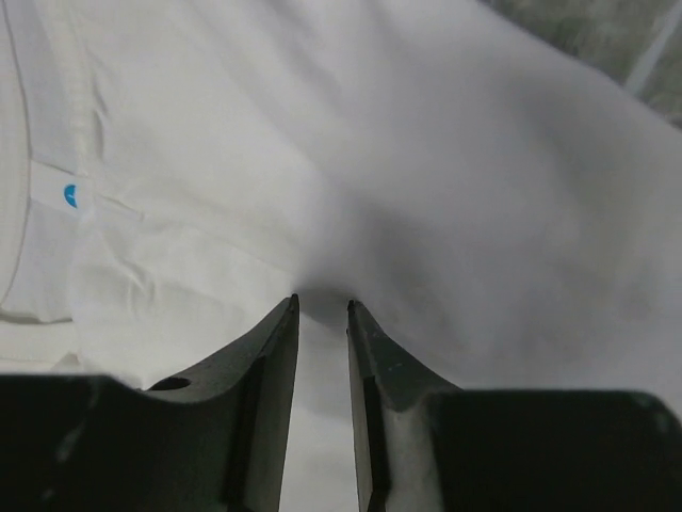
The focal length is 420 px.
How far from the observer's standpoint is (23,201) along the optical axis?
6.14 inches

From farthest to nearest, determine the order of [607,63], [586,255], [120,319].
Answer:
[120,319] > [586,255] > [607,63]

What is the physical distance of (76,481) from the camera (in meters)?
0.03

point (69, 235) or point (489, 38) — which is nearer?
point (489, 38)

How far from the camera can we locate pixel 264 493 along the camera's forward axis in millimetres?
96

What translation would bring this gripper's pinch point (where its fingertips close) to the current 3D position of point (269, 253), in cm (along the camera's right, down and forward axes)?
(-2.0, -2.0, 0.5)

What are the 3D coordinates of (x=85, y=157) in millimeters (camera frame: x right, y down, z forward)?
(-90, -36, 146)

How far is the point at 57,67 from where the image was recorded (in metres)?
0.13

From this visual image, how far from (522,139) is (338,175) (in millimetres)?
59

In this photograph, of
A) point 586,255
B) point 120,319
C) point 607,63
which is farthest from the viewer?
point 120,319

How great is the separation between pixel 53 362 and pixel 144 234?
3.48 inches

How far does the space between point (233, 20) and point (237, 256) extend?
78 millimetres

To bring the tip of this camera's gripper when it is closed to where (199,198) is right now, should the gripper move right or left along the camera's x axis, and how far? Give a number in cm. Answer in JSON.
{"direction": "left", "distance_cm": 4.4}

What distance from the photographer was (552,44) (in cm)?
11.6

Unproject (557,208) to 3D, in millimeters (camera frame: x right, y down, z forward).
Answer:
(71, -16, 136)

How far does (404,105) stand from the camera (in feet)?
0.42

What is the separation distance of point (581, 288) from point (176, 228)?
0.15 metres

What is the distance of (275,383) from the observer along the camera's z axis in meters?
0.10

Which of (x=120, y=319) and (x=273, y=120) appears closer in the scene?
(x=273, y=120)

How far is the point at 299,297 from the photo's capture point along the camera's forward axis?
0.527 feet

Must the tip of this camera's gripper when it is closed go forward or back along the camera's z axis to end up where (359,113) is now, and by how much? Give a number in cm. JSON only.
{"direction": "back", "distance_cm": 2.0}

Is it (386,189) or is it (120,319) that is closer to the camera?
(386,189)

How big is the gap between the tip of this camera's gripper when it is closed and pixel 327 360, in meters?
0.03

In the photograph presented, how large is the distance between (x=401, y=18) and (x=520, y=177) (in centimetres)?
6.0

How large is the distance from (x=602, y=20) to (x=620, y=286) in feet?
0.28

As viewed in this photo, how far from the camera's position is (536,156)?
129 millimetres

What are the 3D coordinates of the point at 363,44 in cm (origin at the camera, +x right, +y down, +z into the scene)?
(0.7, -6.3, 12.1)
